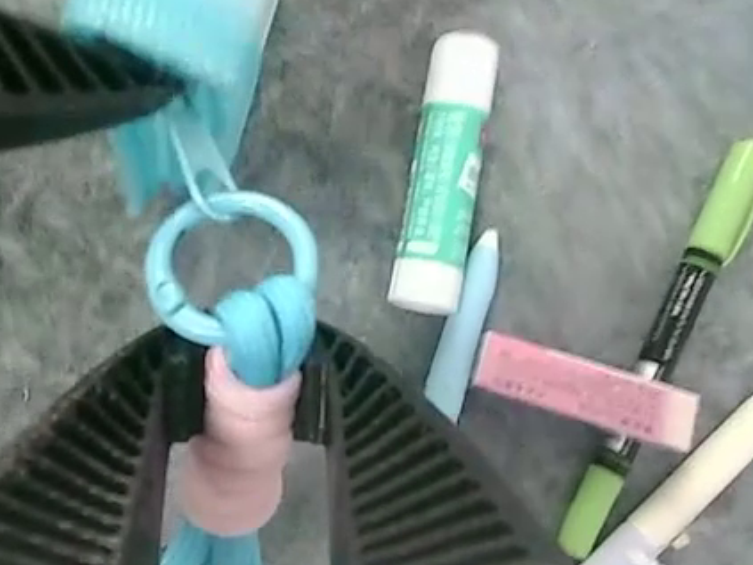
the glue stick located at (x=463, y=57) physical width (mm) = 19
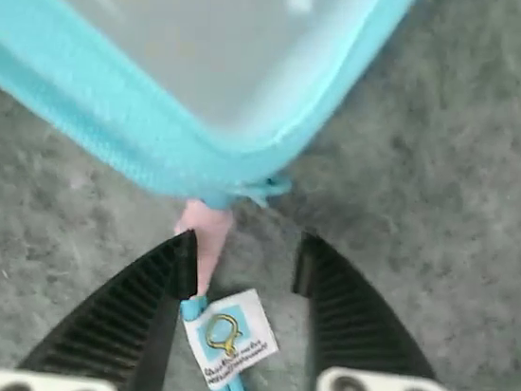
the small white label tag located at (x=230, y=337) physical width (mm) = 30
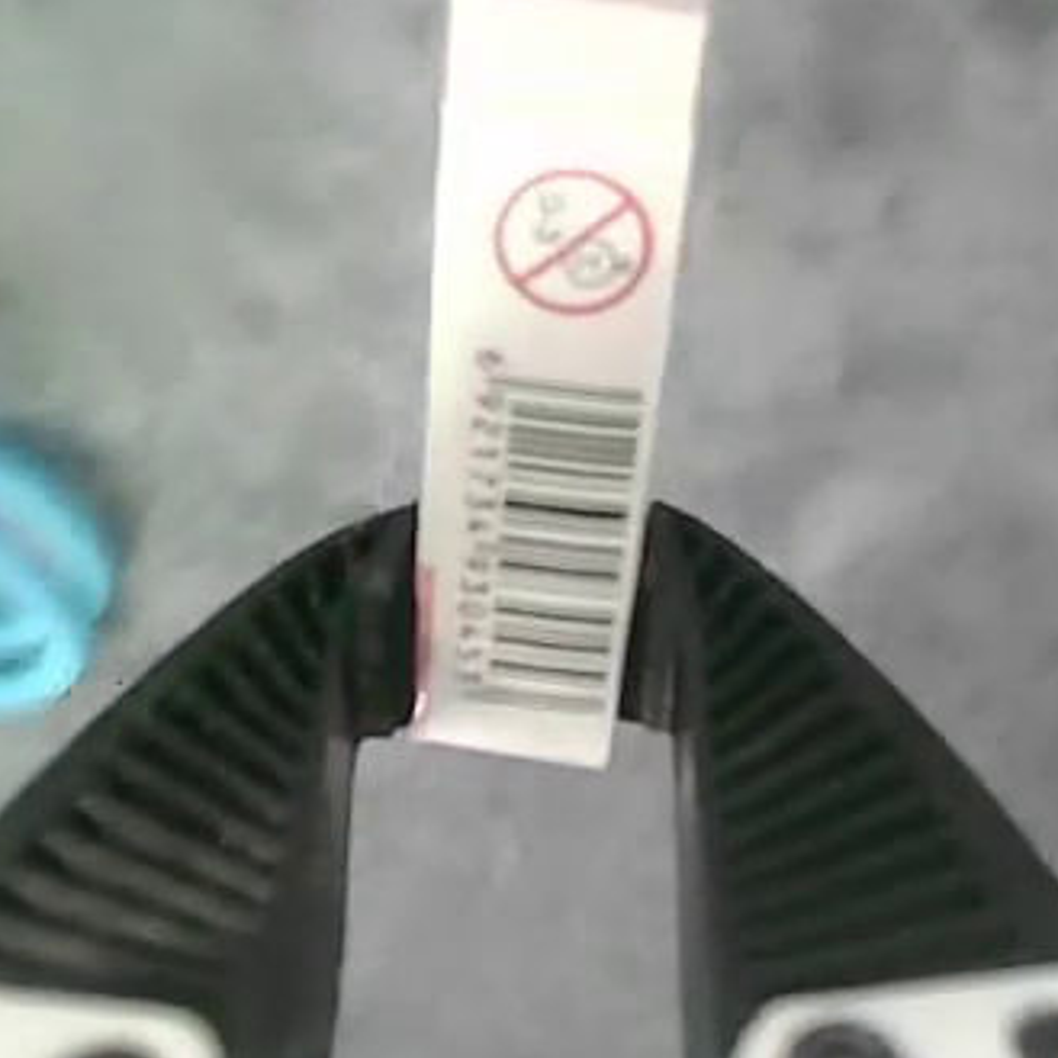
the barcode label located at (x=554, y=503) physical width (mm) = 12
